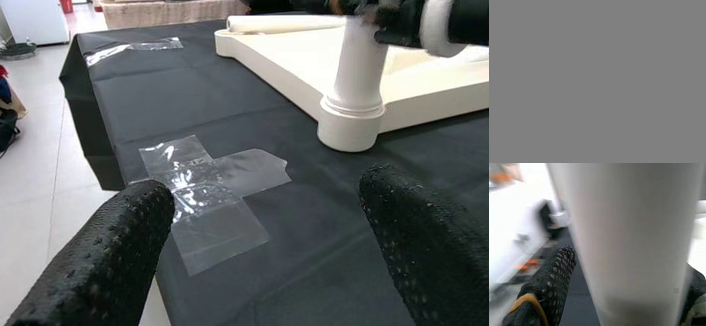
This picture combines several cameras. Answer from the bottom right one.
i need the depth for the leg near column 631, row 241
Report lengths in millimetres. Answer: Approximately 47 millimetres.
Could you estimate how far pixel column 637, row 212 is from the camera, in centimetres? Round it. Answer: Approximately 4 centimetres.
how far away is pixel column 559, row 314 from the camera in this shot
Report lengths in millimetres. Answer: Approximately 61 millimetres.
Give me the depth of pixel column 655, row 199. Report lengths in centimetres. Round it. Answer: Approximately 4 centimetres.
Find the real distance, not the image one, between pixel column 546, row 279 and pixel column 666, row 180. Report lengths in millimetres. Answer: Approximately 59 millimetres.
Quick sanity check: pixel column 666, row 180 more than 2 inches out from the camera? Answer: No.
